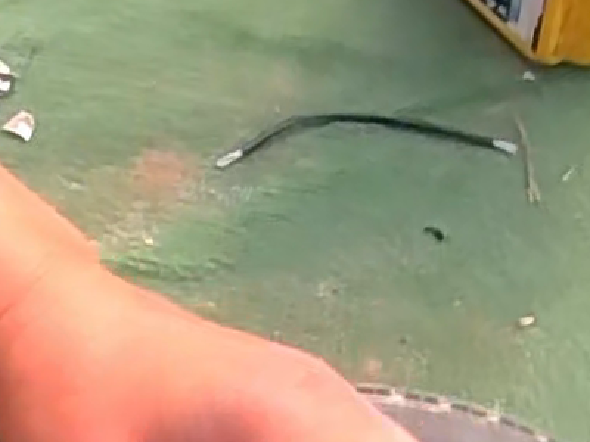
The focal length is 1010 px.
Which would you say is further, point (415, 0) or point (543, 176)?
point (415, 0)

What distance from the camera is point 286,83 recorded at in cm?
74.7

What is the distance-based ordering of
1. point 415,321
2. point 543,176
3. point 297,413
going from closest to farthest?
point 297,413, point 415,321, point 543,176

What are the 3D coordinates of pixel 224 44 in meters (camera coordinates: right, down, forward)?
(-0.054, -0.135, 0.778)

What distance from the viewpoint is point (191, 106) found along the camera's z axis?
29.09 inches

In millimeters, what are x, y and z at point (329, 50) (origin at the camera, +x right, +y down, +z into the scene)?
(27, -130, 776)

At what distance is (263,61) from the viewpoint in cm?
76.8

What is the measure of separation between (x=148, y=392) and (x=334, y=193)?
430 millimetres

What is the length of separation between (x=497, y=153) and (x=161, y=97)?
0.247 metres

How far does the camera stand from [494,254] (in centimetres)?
66.2

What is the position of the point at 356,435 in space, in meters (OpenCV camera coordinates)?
(0.016, 0.056, 0.264)

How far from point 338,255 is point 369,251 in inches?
0.83

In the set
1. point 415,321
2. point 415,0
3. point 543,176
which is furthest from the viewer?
point 415,0

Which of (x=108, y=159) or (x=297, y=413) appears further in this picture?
(x=108, y=159)

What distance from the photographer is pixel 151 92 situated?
75.0cm

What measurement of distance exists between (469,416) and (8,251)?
0.931 feet

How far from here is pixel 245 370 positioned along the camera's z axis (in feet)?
0.881

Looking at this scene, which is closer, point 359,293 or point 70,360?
point 70,360

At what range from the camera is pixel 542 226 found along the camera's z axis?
68.3 cm

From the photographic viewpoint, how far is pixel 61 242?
0.309 m

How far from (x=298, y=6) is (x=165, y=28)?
0.106 m

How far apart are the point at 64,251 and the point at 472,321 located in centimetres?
37.7

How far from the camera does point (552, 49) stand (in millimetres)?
741
